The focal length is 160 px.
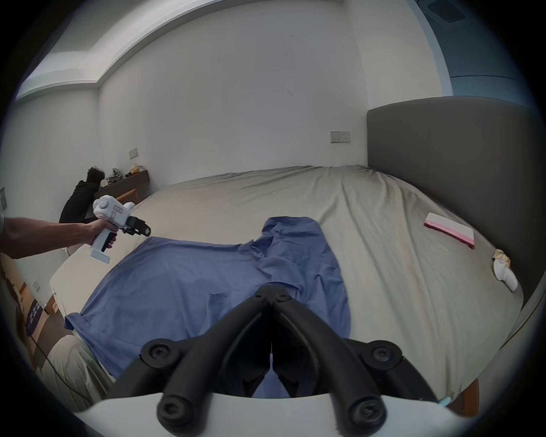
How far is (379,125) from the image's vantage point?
0.879m

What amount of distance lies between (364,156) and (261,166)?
3.040 ft

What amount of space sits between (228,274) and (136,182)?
1.711 meters

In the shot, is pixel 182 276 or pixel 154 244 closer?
pixel 182 276

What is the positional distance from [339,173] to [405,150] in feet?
1.544

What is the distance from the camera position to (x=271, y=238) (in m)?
0.390

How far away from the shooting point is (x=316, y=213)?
540mm

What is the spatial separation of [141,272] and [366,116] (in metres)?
1.662

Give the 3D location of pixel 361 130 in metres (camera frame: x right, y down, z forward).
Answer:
(0.760, -0.760, 1.123)

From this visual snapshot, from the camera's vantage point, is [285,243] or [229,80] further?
[229,80]

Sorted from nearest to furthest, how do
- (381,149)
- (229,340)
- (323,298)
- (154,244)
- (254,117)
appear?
(229,340)
(323,298)
(154,244)
(381,149)
(254,117)

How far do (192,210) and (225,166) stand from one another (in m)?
0.795

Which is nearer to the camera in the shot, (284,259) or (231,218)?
(284,259)

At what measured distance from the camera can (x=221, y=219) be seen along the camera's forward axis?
0.583 meters

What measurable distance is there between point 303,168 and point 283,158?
209 mm

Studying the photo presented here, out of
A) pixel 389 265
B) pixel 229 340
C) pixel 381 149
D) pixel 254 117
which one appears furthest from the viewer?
pixel 254 117

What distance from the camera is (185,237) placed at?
1.634ft

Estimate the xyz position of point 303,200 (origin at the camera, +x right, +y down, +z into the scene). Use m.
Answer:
(0.123, -0.076, 0.660)

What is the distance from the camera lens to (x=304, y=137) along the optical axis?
1.212 meters

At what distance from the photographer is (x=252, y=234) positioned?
0.473 metres

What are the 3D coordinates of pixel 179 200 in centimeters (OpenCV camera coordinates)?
(-58.6, -11.4, 89.2)

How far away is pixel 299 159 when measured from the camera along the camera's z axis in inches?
51.19

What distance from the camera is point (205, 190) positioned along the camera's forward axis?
1008 millimetres
